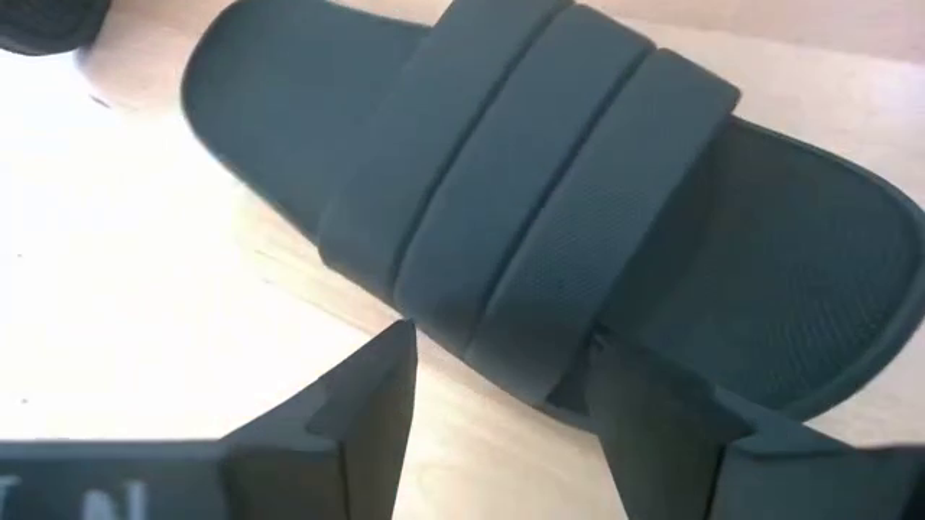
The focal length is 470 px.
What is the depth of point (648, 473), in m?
0.08
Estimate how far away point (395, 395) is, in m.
0.07
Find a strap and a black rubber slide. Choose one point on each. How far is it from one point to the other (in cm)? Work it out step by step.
Strap: pixel (567, 80), depth ≈ 10.6 cm
Black rubber slide: pixel (604, 240), depth ≈ 9.8 cm
Gap in the image plane ≈ 3.7 cm
Depth gap = 10.6 - 9.8 = 0.8 cm
Distance = sqrt(gap in the image plane^2 + depth gap^2) = sqrt(3.7^2 + 0.8^2) = 3.8 cm
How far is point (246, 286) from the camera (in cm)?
19.0
